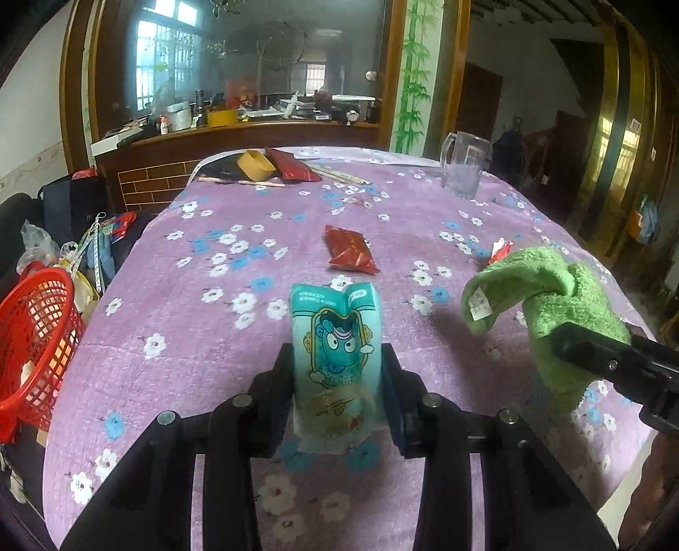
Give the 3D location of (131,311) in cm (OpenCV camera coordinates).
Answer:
(-20.5, 2.9, 19.9)

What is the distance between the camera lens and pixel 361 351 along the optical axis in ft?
0.363

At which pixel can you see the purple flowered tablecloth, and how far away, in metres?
(191, 331), 0.198 metres

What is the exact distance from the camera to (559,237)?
0.445m

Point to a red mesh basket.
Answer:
(34, 339)

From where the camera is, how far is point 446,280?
0.929 feet

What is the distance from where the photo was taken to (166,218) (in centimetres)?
33.3

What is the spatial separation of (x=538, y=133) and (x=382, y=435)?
346.1 centimetres

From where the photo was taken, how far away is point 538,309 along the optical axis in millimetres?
111

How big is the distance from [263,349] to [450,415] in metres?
0.157

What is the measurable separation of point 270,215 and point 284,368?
308 millimetres

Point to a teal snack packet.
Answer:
(335, 356)

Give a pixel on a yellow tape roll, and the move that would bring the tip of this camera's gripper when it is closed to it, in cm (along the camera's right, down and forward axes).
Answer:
[257,165], offset (-15.1, -25.6, 31.1)

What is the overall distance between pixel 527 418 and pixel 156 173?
1185mm

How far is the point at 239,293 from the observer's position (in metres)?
0.240

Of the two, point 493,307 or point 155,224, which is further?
point 155,224

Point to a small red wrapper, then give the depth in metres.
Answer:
[350,250], 0.263 metres

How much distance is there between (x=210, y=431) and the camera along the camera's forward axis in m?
0.061

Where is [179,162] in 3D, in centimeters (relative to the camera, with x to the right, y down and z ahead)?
(-57.7, -44.1, 74.8)

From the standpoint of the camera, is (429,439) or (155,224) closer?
(429,439)

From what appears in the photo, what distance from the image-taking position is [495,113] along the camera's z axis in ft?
10.976

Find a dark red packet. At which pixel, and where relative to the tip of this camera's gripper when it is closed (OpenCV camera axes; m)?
(295, 168), offset (-0.084, -0.267, 0.356)

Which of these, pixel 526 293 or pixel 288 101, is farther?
pixel 288 101
